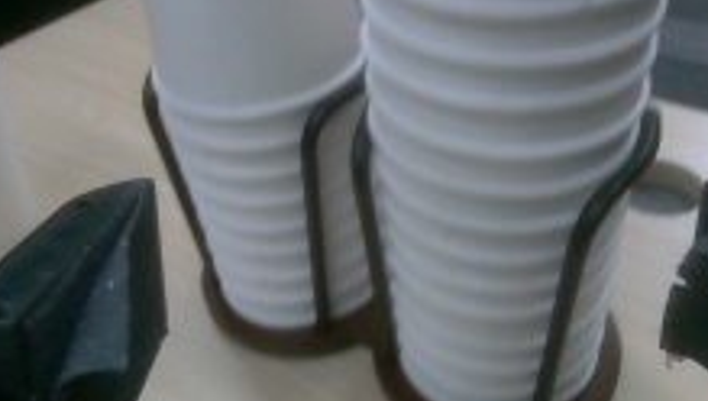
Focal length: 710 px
From the camera, how far is the spot at pixel (667, 215)?
Answer:
Approximately 0.374 metres.
Say the depth of the spot at pixel (586, 383).
Answer:
Approximately 0.290 metres.
Give me the range from the camera to the spot at pixel (286, 11).
Answer:
Approximately 0.233 metres.
Estimate depth: the spot at pixel (693, 156).
Answer:
Approximately 0.408 metres.
